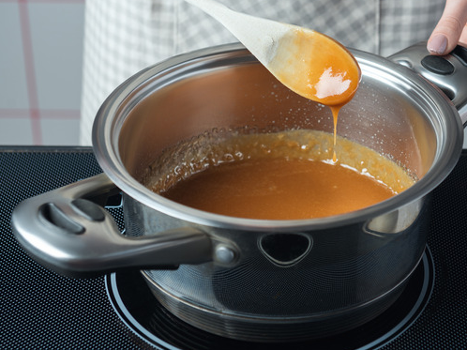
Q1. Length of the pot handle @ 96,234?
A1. 105 mm

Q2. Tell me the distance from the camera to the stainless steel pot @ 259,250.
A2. 576 mm

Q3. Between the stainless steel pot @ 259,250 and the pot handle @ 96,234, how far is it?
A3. 84 mm

